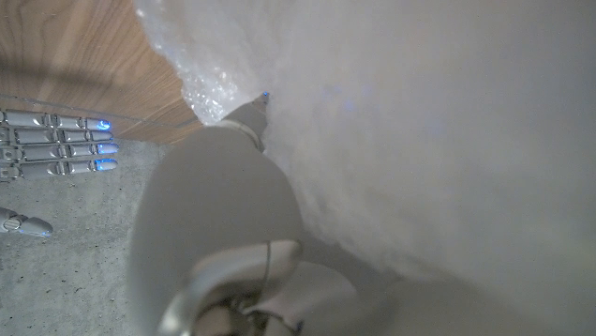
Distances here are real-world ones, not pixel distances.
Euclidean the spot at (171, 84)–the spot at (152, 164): 48.1 cm
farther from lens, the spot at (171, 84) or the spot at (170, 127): the spot at (170, 127)
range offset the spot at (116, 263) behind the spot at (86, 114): 15.4 cm
